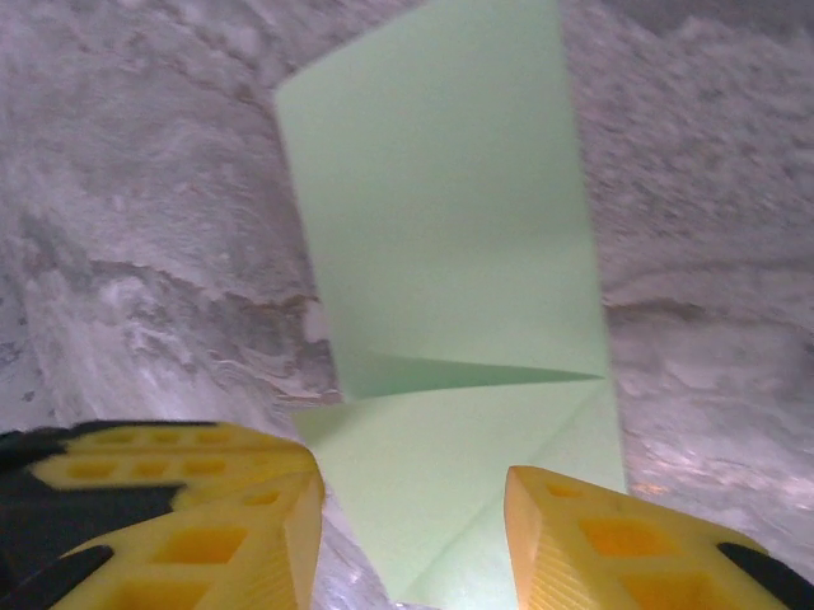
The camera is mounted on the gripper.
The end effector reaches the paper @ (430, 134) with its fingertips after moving 1 cm to the right, 6 cm up and 7 cm forward.
